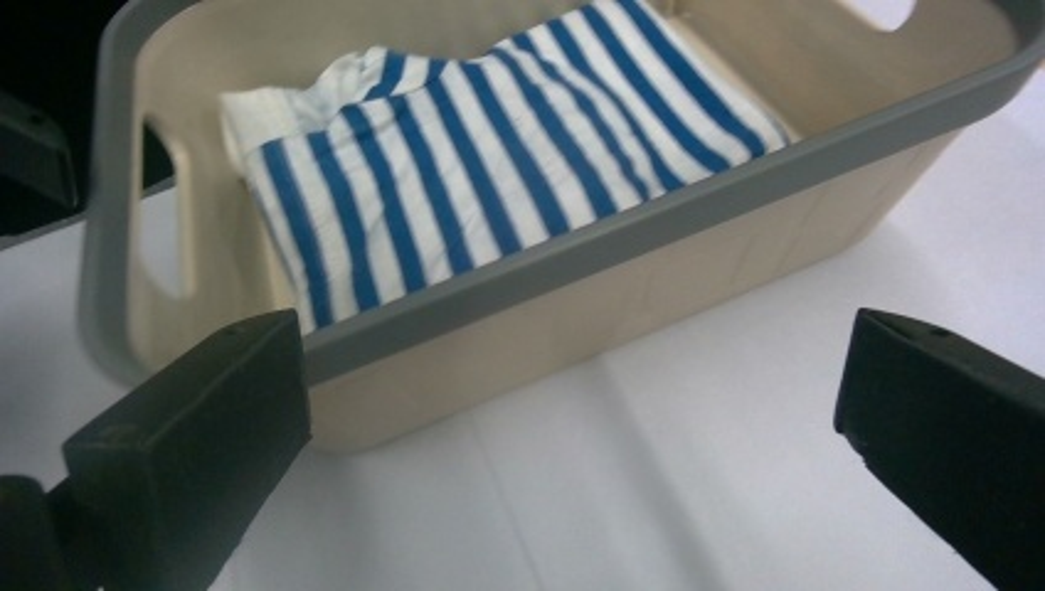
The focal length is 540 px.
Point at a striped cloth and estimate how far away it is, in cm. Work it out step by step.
Pixel: (422, 166)
Opposite edges: (265, 215), (687, 50)
Size in the image = √((687 − 265)² + (215 − 50)²) = 453 px
True size ≈ 19.7 cm
Distance = focal length × true size ÷ size in the image = 540 × 19.7 ÷ 453 = 23.5 cm
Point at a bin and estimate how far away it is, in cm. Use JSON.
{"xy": [873, 92], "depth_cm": 20.3}
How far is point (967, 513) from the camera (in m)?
0.07
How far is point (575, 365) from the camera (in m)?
0.20
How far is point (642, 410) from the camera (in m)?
0.19
